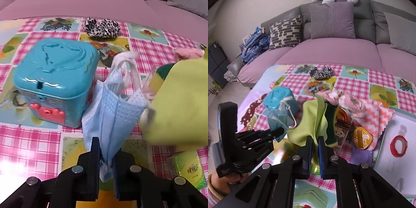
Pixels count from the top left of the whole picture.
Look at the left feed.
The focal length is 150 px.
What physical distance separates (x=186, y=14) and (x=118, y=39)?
0.651m

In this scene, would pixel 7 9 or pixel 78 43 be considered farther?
pixel 7 9

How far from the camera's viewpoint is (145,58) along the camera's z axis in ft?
0.982

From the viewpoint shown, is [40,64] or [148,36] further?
[148,36]

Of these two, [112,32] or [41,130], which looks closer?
[41,130]

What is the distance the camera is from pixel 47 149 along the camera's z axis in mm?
171

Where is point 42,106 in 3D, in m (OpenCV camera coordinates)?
(-0.067, 0.003, 0.149)

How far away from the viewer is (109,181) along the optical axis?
0.526ft

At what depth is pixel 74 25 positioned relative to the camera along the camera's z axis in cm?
33.7

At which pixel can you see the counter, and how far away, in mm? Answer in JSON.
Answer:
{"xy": [21, 142], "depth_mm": 167}

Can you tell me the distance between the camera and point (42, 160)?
0.530 feet

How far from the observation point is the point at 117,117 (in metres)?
0.079

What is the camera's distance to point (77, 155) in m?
0.174

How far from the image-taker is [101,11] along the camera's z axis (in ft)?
1.466

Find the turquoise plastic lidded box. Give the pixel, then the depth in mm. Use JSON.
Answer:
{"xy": [56, 78], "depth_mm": 123}

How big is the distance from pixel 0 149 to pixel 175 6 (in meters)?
1.034

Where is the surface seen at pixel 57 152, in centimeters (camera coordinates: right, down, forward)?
(-5.9, 6.2, 17.1)

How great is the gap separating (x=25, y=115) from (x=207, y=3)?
1.177 m

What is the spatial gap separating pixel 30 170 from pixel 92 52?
6.32 inches
